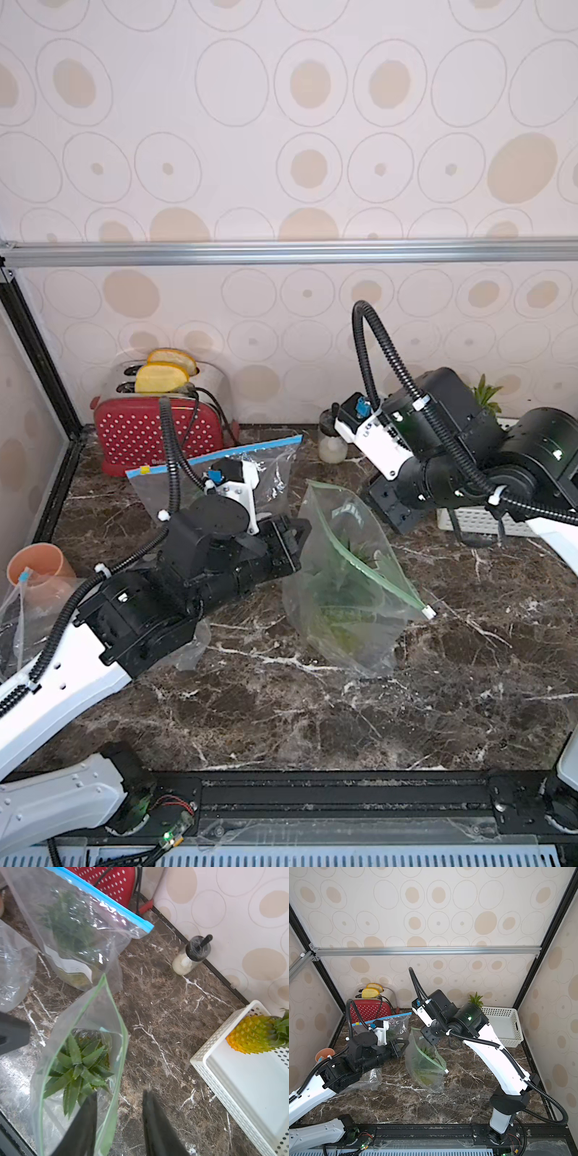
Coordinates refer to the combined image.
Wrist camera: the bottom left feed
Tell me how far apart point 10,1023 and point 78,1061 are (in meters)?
0.122

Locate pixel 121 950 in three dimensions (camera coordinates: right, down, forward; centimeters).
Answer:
(-3.7, -9.0, 25.2)

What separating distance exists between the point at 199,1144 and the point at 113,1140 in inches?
9.20

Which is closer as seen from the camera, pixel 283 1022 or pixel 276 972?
pixel 283 1022

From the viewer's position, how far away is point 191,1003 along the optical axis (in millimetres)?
555

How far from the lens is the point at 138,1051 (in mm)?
468

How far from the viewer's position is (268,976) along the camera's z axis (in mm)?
559

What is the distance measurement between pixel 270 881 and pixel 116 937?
0.402 m

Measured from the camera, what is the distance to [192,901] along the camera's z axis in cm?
53.9

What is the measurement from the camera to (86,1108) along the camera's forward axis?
0.249 ft

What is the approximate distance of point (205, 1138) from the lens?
0.474 m

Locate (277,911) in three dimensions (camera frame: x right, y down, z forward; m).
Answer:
(0.311, -0.222, 0.440)

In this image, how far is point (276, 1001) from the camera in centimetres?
59.2

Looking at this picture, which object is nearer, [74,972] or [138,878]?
[74,972]

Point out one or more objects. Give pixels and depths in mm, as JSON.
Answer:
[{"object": "blue bag", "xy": [74, 932], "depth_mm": 235}, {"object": "pineapple", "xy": [76, 1065], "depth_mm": 218}, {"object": "basket", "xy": [252, 1084], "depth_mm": 548}]

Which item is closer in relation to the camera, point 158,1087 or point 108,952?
point 108,952

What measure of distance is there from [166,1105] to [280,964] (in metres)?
0.483

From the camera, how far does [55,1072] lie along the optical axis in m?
0.213
